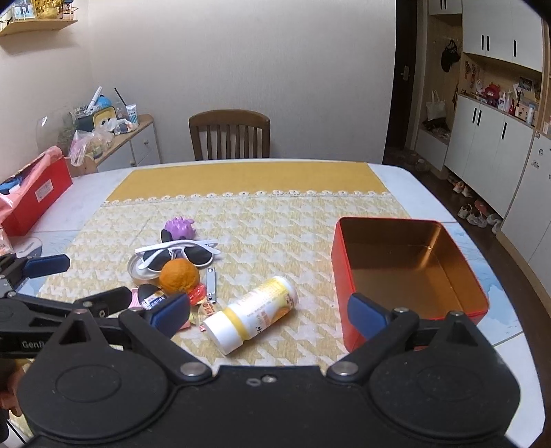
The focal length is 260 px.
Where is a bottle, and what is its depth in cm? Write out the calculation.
Location: (261, 307)
Edges: (242, 297), (262, 330)
Size in the image = sqrt((262 - 242)^2 + (330 - 297)^2) = 39 px
Actual size ≈ 4.2 cm
Depth = focal length * actual size / size in the image = 260 * 4.2 / 39 = 28.0 cm
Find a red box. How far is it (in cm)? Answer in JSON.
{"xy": [54, 181], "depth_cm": 56.4}
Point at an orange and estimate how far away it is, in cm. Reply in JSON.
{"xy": [178, 276], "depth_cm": 29.6}
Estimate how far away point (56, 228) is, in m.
0.465
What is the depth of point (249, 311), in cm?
26.1
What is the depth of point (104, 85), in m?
1.005
